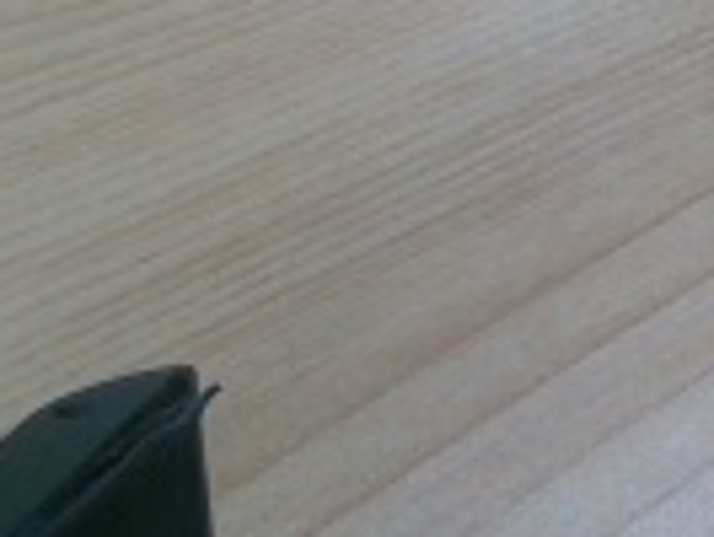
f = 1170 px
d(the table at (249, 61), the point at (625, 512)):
0.086 m
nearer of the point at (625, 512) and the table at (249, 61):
the point at (625, 512)
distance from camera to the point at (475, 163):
0.158 m
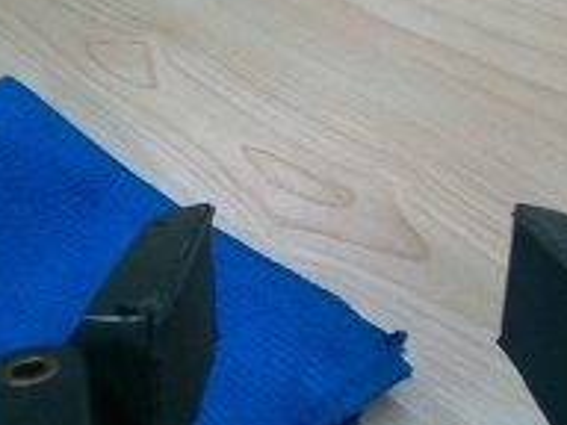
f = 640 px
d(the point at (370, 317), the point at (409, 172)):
0.044 m
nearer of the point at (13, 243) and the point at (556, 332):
the point at (556, 332)
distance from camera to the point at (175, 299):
0.077 m
